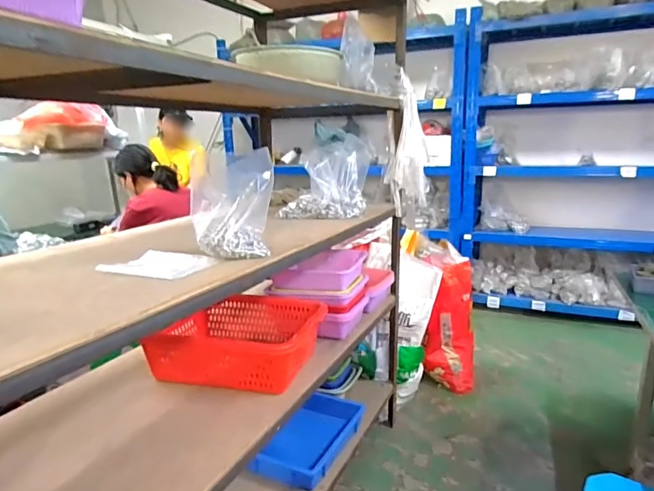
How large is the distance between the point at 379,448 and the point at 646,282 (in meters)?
1.15

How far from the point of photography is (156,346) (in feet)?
3.91

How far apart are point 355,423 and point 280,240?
70.3 centimetres

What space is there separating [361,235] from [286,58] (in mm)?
1059

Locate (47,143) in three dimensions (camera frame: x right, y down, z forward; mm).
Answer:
(-1248, -461, 2102)

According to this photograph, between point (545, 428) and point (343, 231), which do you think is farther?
point (545, 428)

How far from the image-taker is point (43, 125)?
203.9cm

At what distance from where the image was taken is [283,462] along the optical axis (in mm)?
1327

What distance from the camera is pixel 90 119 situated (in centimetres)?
222.6

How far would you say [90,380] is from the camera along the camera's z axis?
1167mm

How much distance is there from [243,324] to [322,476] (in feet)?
1.67

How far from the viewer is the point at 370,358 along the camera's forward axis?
1.75 m

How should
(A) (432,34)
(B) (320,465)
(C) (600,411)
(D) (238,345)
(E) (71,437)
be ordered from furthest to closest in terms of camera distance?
1. (A) (432,34)
2. (C) (600,411)
3. (B) (320,465)
4. (D) (238,345)
5. (E) (71,437)

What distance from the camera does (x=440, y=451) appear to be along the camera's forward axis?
1.69m

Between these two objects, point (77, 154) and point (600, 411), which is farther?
point (77, 154)

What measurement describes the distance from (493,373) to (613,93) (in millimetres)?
1689

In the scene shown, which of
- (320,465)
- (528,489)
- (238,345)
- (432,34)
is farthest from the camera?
(432,34)

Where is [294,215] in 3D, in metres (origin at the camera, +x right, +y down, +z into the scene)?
(-0.096, -0.093, 1.387)

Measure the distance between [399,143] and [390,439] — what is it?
1.18m

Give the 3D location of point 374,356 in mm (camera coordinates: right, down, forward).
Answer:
(199, 454, 1762)

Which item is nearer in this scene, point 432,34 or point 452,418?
point 452,418

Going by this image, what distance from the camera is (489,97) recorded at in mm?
2651

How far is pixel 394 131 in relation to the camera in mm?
1560
